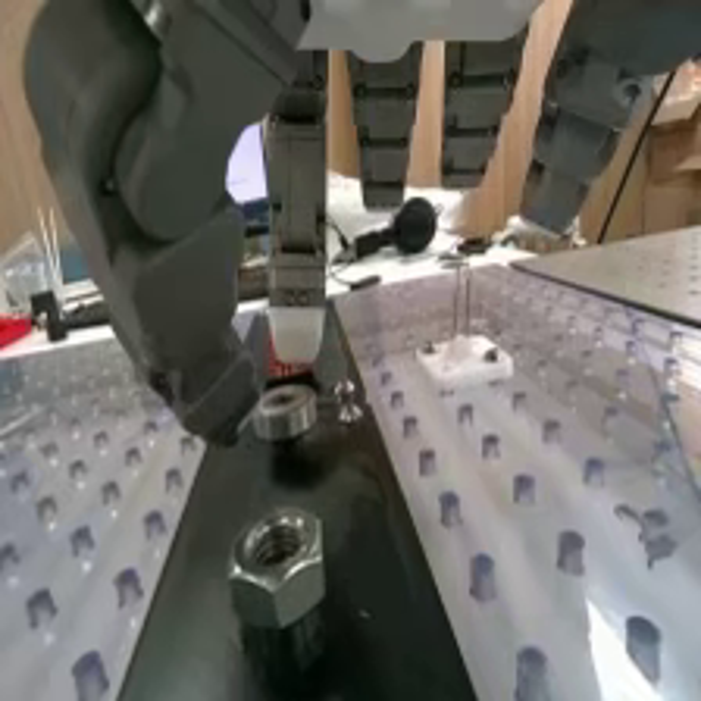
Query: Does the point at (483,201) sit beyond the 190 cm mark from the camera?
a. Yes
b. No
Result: a.
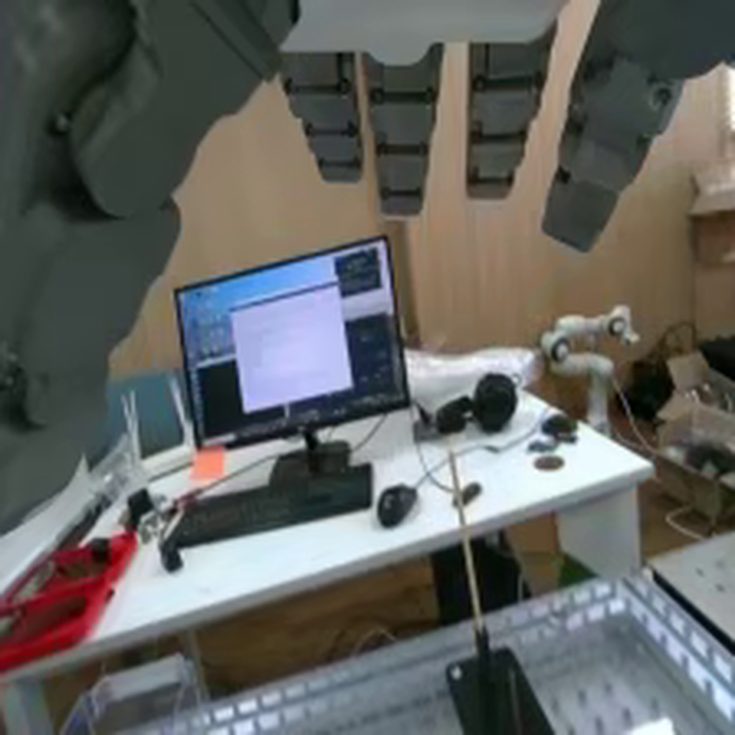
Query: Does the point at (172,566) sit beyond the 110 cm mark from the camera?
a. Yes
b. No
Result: b.
